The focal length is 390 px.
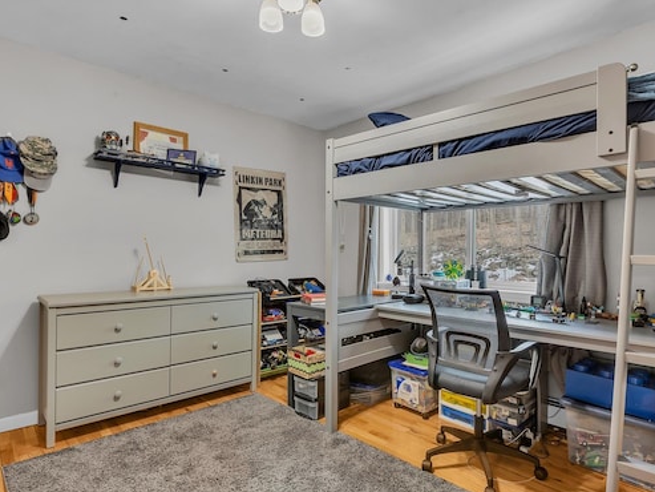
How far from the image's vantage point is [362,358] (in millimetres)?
2863

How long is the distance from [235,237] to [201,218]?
375mm

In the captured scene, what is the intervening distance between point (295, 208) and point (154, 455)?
8.75ft

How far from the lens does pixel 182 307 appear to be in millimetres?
3045

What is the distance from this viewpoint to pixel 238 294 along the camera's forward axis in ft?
10.9

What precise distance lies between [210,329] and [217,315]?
113mm

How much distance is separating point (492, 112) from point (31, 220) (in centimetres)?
304

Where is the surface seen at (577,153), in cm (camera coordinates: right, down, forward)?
(100, -37, 148)

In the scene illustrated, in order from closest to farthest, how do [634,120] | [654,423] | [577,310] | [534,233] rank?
[634,120] < [654,423] < [577,310] < [534,233]

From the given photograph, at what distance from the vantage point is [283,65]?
3.01 meters

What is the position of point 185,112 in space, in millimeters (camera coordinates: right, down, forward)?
(-1242, -1181, 3569)

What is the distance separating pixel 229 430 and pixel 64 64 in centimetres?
286

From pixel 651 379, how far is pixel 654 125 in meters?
1.52

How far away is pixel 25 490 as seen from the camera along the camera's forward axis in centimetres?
205

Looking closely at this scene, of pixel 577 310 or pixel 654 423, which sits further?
pixel 577 310

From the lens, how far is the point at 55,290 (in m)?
2.96

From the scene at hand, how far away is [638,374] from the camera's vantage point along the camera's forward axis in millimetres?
2046

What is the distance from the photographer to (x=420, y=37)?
2.52 m

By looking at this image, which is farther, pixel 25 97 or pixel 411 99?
pixel 411 99

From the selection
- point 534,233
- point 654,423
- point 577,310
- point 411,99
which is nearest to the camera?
point 654,423

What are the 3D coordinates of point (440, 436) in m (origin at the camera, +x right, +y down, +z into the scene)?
(0.71, 1.19, 2.36)

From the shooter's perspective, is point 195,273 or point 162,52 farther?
point 195,273

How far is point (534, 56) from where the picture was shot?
2.66 m
